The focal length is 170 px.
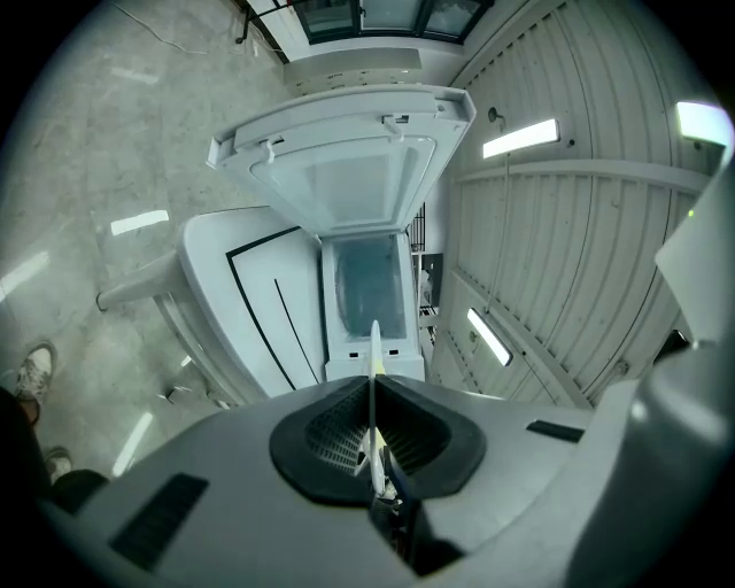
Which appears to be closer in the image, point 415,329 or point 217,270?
point 217,270

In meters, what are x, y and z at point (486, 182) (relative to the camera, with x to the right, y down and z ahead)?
(1.937, -1.830, 2.324)

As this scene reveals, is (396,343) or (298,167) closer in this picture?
(298,167)

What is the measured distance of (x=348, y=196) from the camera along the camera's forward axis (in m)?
0.25

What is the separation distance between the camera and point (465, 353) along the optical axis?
137.27 inches

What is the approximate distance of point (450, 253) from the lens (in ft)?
12.44

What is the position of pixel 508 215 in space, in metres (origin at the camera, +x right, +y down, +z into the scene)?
(1.981, -1.090, 2.012)

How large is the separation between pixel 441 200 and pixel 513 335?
136.39 inches

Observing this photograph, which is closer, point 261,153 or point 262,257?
point 261,153

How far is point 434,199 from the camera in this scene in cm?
396.5

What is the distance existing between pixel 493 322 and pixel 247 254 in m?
3.33

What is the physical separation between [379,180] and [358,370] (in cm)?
37.9

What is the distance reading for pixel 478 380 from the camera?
302.6 cm

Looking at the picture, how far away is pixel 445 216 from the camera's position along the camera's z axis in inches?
153.57

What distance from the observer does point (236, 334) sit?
16.3cm

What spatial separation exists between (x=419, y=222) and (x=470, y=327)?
2649 millimetres

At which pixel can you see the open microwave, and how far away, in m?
(365, 287), 0.453 m

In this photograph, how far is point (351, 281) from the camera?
455mm

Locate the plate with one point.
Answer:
[373, 366]
